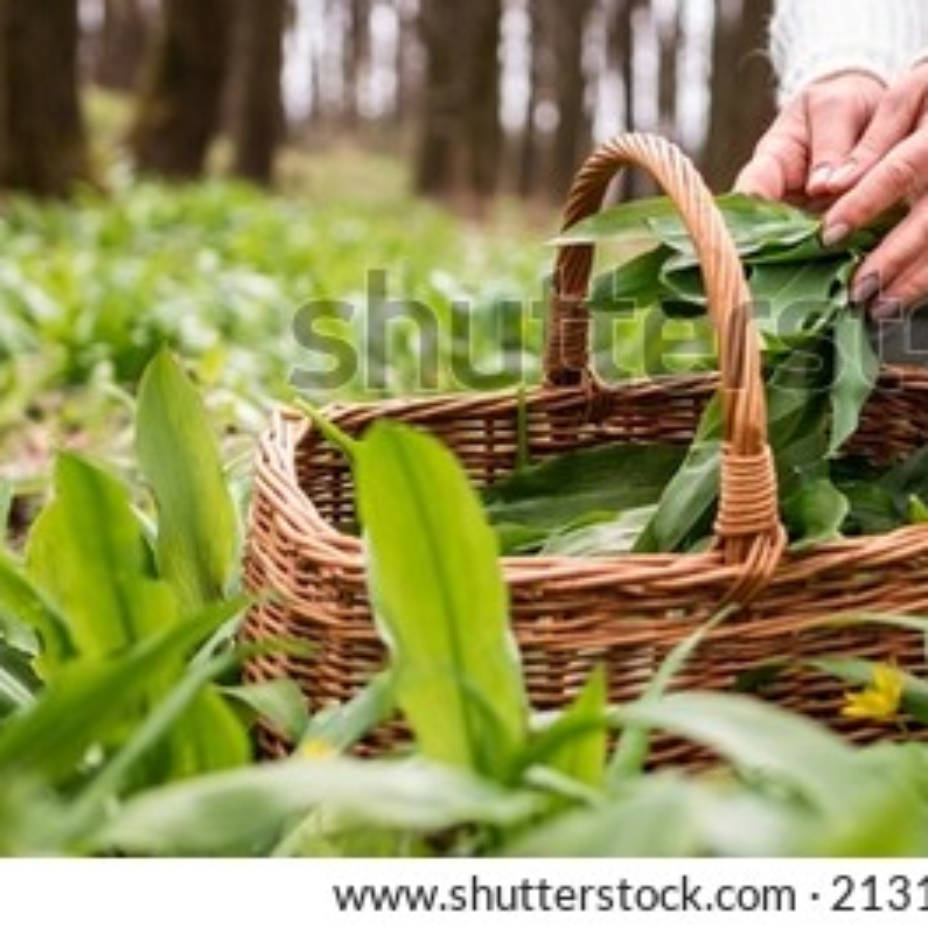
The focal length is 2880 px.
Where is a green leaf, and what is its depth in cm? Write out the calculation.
Position in the image: (302, 793)
Edge pixels: (106, 824), (527, 796)
Size in pixels = sqrt((527 - 106)^2 + (824 - 796)^2) = 422 px
True size: about 15.1 cm
Depth = focal length * true size / size in pixels = 2880 * 15.1 / 422 = 103.1 cm
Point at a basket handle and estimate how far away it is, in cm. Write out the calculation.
Position in the image: (733, 341)
Edge pixels: (607, 141), (772, 572)
Size in pixels = sqrt((772 - 607)^2 + (572 - 141)^2) = 462 px
True size: about 19.5 cm
Depth = focal length * true size / size in pixels = 2880 * 19.5 / 462 = 121.6 cm
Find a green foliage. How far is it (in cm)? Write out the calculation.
Position in the image: (439, 600)
Edge pixels: (390, 421), (488, 775)
Size in pixels = sqrt((488 - 390)^2 + (775 - 421)^2) = 367 px
True size: about 14.4 cm
Depth = focal length * true size / size in pixels = 2880 * 14.4 / 367 = 113.0 cm
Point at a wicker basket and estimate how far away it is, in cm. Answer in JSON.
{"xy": [667, 583], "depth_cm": 119.7}
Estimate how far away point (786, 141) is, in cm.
148.2
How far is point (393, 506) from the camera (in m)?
1.14
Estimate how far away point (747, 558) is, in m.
1.21
